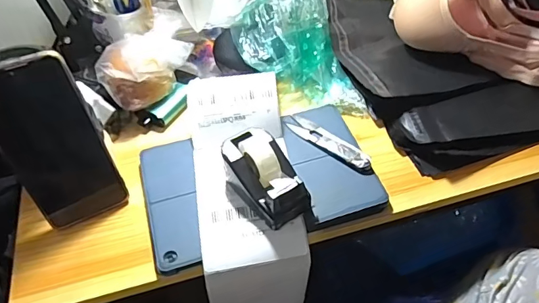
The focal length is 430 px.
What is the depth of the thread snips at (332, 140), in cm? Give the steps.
Edges: (285, 117), (371, 167)
Actual size ≈ 11.5 cm
Apparent size = √((371 − 285)² + (167 − 117)²) = 99 px
Depth = focal length × actual size / apparent size = 430 × 11.5 / 99 = 49.9 cm
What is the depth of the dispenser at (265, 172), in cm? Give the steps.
Edges: (233, 136), (289, 221)
Actual size ≈ 10.3 cm
Apparent size = √((289 − 233)² + (221 − 136)²) = 102 px
Depth = focal length × actual size / apparent size = 430 × 10.3 / 102 = 43.4 cm
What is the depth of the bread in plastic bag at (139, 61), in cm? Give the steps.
Edges: (108, 92), (192, 30)
Actual size ≈ 12.6 cm
Apparent size = √((192 − 108)² + (92 − 30)²) = 104 px
Depth = focal length × actual size / apparent size = 430 × 12.6 / 104 = 52.1 cm
